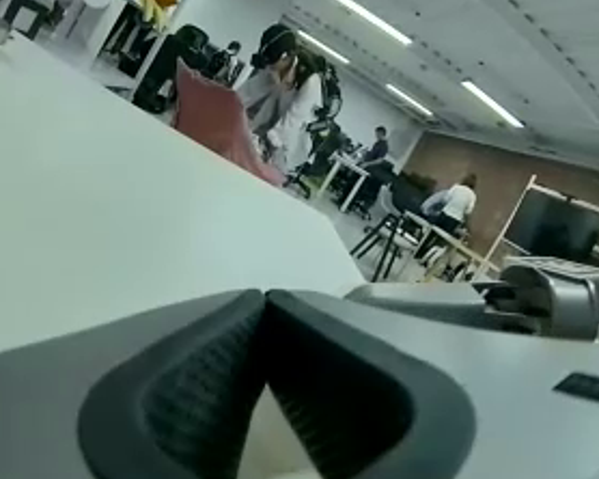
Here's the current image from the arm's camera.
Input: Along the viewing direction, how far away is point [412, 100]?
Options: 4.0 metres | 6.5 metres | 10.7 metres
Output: 4.0 metres
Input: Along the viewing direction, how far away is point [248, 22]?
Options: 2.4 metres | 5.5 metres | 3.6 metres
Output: 3.6 metres
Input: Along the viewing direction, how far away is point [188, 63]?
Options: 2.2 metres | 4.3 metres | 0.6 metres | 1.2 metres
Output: 2.2 metres
